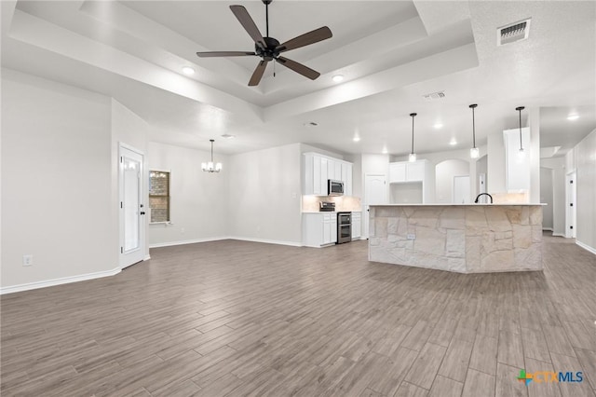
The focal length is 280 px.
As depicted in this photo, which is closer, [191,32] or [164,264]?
[191,32]

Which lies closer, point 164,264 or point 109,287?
point 109,287

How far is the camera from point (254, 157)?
8.69 m

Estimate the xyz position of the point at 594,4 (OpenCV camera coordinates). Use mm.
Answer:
(2474, -1620, 2348)

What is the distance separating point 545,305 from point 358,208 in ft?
20.5

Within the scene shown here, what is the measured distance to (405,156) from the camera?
31.4ft

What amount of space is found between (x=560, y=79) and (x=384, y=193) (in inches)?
226

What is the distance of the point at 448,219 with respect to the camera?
4.63 meters

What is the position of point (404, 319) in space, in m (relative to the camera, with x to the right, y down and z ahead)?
(1.02, 1.15, 2.68)

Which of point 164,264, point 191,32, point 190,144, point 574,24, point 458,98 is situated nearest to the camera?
point 574,24

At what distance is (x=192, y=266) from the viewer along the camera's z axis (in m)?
5.04

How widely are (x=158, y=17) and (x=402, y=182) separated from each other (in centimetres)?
798

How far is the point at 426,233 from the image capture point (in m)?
4.86

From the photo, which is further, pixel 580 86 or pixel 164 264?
pixel 164 264

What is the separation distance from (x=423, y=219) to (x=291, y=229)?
146 inches

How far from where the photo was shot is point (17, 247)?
3600 mm

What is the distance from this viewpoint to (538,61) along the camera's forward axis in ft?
10.7

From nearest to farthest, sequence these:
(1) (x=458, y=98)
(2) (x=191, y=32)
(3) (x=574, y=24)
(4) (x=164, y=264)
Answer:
(3) (x=574, y=24), (2) (x=191, y=32), (1) (x=458, y=98), (4) (x=164, y=264)

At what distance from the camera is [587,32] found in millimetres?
2723

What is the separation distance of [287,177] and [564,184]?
9.42 m

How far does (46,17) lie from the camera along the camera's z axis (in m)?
3.00

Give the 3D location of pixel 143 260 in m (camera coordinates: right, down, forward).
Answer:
(-3.08, 1.24, 5.63)

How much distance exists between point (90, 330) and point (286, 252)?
4357 millimetres
